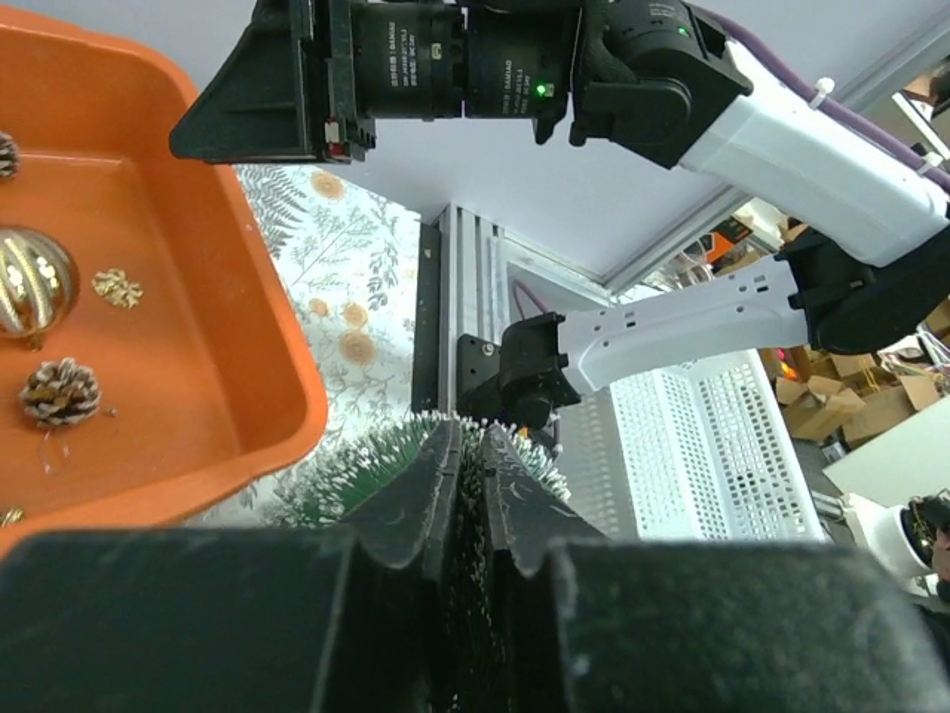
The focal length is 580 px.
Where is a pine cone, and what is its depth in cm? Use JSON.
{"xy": [61, 392], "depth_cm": 37.9}
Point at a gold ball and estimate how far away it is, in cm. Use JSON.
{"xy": [37, 268], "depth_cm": 37.7}
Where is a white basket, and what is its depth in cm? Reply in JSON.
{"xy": [714, 474], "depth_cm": 82.9}
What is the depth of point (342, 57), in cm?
27.7
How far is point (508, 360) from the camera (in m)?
0.54
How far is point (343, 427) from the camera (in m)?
0.54
